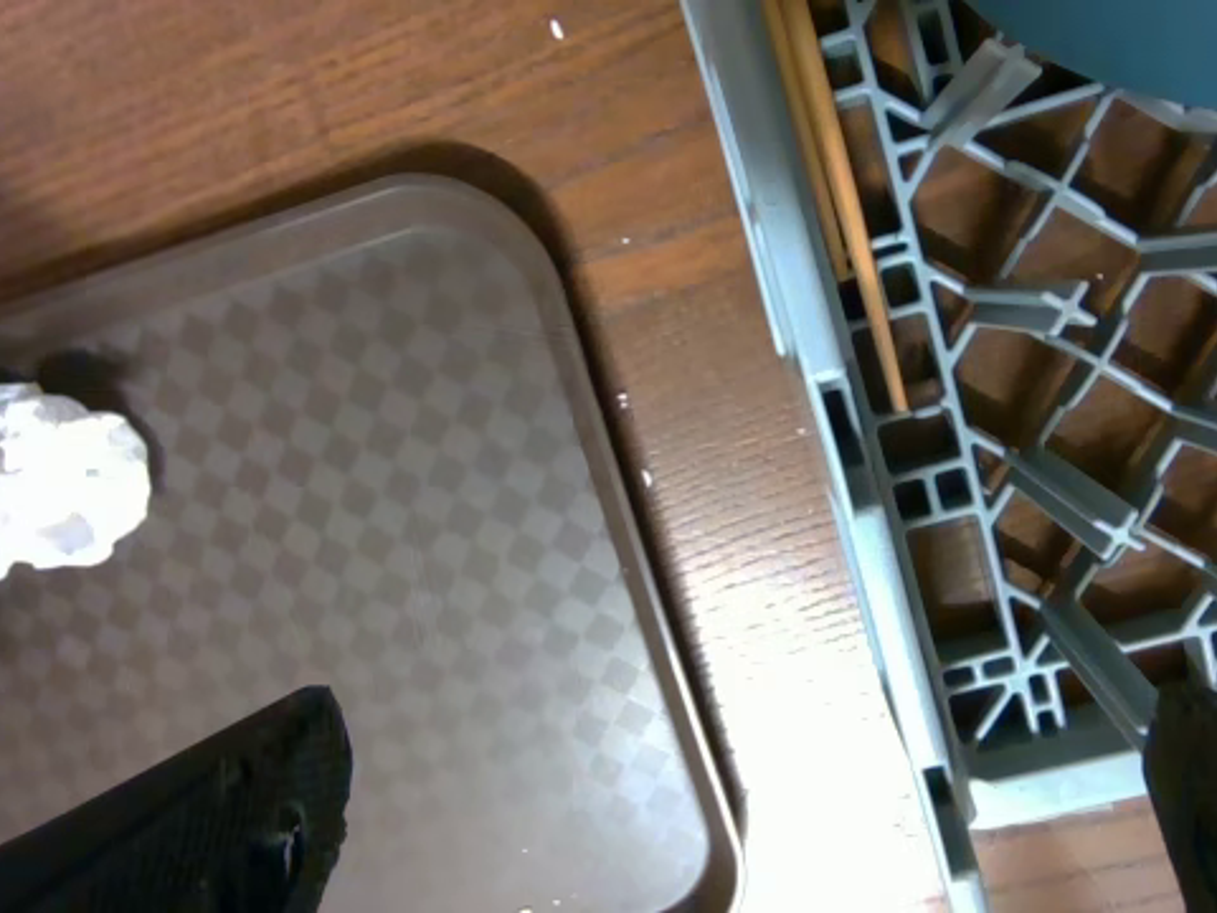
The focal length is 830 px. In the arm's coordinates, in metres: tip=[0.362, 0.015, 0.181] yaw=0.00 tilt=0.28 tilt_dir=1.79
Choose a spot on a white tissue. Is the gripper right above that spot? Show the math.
White tissue: pixel (39, 465)
Going straight down, the gripper lands at: (766, 469)
Error right in the picture ≈ -0.246 m
Error up in the picture ≈ 0.002 m
Picture right, in the arm's axes = (cos(yaw), sin(yaw)) = (cos(0.00), sin(0.00)) = (1.000, 0.000)
Picture up, in the arm's axes = (-sin(yaw), cos(yaw)) = (0.000, 1.000)
Move = error right × picture right + error up × picture up = -0.246 × (1.000, 0.000) + 0.002 × (0.000, 1.000) = (-0.246, 0.002) m
Target = tip + move = (0.362, 0.015) + (-0.246, 0.002) = (0.116, 0.017) m
Distance to move = √((-0.246)² + 0.002²) = 0.246 m
Lined up (within 0.02 m)? 0.246 ≥ 0.02, so no
